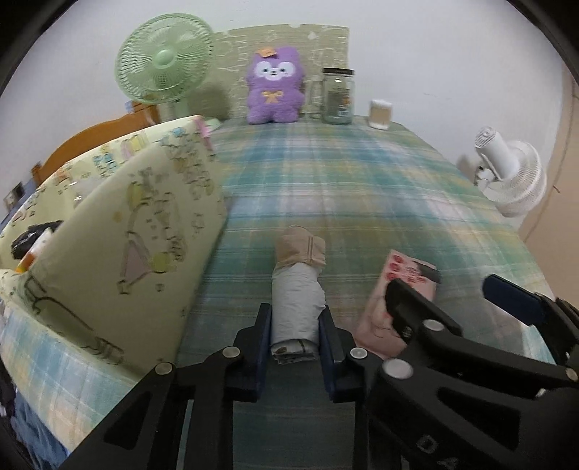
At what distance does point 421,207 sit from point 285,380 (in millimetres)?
211

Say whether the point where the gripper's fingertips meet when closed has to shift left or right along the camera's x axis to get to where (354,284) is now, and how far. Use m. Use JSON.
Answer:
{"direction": "right", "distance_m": 0.042}

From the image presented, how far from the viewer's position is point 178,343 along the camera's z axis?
112 mm

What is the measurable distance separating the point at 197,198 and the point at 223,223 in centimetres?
6.0

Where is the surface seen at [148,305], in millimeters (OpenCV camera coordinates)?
(-65, 24, 83)

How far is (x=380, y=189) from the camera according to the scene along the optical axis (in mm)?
231

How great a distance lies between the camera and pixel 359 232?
18.1cm

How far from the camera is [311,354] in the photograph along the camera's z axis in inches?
3.69

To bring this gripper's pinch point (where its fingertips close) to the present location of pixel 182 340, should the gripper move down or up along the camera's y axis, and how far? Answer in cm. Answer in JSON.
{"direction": "down", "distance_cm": 1.9}

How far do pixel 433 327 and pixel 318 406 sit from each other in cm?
7.0

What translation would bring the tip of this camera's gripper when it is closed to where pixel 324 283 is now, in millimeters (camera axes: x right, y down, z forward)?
(22, -15, 16)

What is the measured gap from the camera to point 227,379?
6.4 centimetres

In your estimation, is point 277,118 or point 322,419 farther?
point 277,118

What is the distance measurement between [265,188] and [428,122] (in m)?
0.621

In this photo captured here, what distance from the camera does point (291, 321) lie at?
10.1cm

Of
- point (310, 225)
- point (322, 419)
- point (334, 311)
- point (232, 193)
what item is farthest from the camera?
point (232, 193)

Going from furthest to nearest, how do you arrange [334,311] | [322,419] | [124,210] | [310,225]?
[310,225]
[334,311]
[322,419]
[124,210]

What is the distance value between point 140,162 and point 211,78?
59.4 cm

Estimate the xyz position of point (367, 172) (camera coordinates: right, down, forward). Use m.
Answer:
(0.096, -0.104, 0.262)

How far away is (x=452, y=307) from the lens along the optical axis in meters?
0.126

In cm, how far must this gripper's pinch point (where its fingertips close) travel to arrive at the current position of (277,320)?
2.7

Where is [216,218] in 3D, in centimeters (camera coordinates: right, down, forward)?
(-5.9, -2.7, 16.7)

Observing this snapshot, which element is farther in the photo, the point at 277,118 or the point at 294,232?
the point at 277,118

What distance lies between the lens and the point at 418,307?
0.080 m

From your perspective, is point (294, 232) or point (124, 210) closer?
point (124, 210)

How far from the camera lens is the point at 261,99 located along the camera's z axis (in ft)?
1.360

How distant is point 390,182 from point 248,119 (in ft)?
1.272
